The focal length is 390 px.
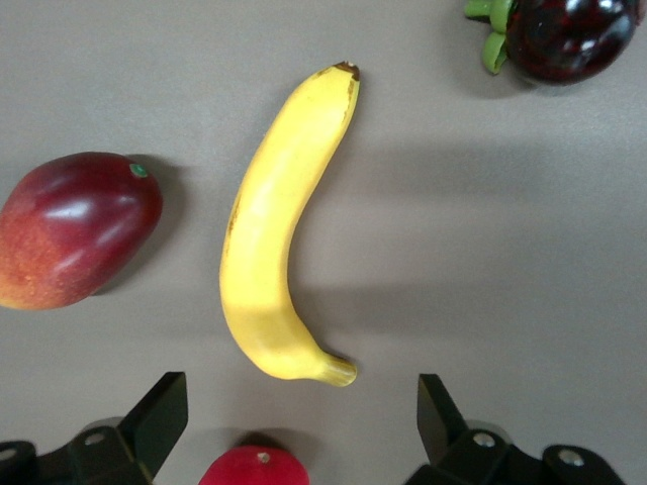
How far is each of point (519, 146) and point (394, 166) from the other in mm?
73

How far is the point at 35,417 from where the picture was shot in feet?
0.94

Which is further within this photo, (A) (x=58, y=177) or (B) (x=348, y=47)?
(B) (x=348, y=47)

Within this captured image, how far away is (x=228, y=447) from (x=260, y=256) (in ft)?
0.53

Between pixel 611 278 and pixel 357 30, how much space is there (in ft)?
0.71

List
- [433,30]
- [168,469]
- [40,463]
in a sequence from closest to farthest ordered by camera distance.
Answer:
[40,463] → [433,30] → [168,469]

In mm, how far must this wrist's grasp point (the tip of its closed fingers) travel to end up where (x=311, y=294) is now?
96

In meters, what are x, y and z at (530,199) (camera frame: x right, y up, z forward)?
(0.123, 0.029, 0.235)

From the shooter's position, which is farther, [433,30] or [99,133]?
[99,133]

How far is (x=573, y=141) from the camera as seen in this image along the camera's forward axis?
0.23 m

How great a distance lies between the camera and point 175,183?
24.3 centimetres

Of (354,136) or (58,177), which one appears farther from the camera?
(354,136)

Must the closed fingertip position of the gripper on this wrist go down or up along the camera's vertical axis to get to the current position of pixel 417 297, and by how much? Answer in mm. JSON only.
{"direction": "up", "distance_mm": 30}

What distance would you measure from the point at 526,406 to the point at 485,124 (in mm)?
190

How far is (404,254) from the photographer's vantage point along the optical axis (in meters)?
0.25

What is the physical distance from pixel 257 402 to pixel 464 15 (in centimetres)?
27.5

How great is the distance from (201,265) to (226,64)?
124 millimetres

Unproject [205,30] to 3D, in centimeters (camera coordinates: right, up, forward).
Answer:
(-6.9, 12.4, 22.3)

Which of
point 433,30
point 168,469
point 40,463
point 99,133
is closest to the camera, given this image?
point 40,463

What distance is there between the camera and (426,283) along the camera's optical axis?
250 millimetres

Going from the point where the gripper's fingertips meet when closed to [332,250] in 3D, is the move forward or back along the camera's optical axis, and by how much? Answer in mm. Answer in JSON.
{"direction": "forward", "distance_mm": 84}

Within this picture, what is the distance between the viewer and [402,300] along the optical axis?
253 millimetres

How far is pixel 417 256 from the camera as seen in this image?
246 mm

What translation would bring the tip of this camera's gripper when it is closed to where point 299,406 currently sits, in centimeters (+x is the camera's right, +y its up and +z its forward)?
(-0.9, -5.0, 11.0)

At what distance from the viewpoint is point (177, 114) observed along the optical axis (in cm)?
23.4

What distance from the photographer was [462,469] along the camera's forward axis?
9.0 centimetres

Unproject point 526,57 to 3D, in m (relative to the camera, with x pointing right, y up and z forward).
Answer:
(0.095, 0.090, 0.185)
